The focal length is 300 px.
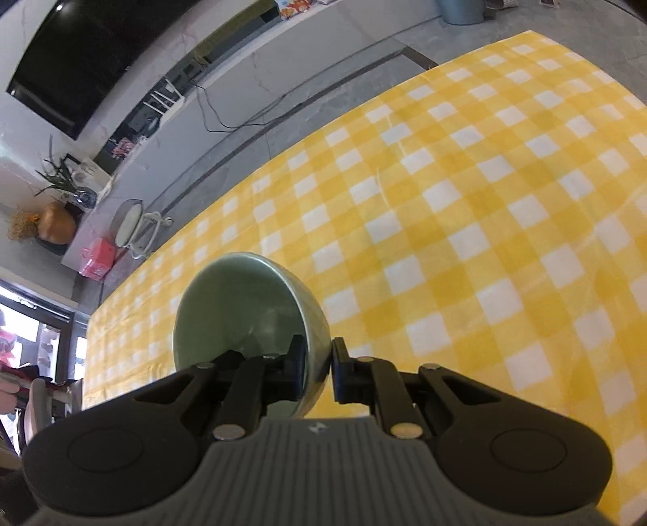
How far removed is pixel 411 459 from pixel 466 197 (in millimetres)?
255

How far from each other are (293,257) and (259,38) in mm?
1470

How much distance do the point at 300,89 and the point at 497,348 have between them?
1486 millimetres

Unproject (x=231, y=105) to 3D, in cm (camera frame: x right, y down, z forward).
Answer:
(-43.9, -84.4, 132.2)

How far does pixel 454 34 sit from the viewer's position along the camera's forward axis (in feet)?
3.064

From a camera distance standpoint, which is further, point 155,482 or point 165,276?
point 165,276

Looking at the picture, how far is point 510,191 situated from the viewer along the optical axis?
0.227 meters

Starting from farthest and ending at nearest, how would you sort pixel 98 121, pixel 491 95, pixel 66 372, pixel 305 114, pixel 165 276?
pixel 66 372 > pixel 98 121 > pixel 305 114 > pixel 165 276 > pixel 491 95

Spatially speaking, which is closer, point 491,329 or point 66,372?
point 491,329

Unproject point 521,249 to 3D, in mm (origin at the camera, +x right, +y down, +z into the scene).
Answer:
(165, -19, 206)

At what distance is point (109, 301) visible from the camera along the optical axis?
1.903 ft

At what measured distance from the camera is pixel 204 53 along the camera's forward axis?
1238mm

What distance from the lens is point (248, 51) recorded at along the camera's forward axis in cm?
115.2

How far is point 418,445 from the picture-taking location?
5.0cm

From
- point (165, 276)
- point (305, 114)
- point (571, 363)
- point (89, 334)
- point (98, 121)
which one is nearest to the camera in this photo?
point (571, 363)

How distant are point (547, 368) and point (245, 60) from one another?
1534 millimetres

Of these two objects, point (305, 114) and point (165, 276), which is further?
point (305, 114)

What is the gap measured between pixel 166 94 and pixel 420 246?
5.628 feet

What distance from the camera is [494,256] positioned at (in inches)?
8.55

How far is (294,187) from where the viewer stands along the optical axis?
373mm

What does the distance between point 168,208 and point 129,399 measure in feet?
5.572

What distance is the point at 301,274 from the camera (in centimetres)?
31.3

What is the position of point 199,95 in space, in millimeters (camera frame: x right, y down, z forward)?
(-584, -872, 1230)
